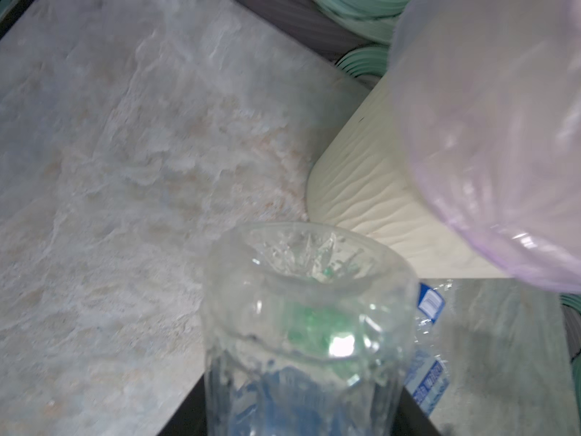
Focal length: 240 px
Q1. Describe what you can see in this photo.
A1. A clear plastic object, perhaps an upturned bottle, is in the foreground between the dark tips of a gripper. Behind it is a grey marbled floor with a cream ridged container, partly covered by a pale translucent plastic bag. Another clear plastic item with a blue label lies on the floor, and coils of green cord or tubing are at the top.

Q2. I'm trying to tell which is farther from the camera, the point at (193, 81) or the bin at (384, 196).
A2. The point at (193, 81)

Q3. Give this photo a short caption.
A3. Clear plastic held above a marbled floor

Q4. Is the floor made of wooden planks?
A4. No, it's grey and marbled.

